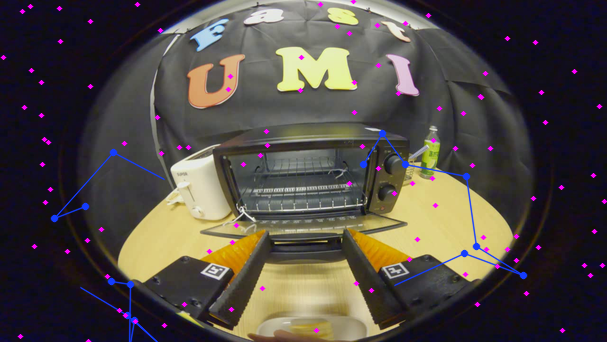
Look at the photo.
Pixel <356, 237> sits 122 mm from the camera.
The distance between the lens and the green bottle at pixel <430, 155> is 388 mm.
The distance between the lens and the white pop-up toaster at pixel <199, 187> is 252 mm.
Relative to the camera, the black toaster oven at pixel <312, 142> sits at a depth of 206 mm.
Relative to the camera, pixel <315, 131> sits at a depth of 269 mm.
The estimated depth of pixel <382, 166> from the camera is 229 mm.
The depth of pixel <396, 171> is 222 mm.
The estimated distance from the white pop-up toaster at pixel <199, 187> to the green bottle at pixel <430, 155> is 662 mm.
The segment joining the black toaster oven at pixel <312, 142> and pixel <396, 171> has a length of 146 mm.
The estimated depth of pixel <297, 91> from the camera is 538 mm.
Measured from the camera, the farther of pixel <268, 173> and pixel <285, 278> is pixel <268, 173>.
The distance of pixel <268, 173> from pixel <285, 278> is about 329 mm.
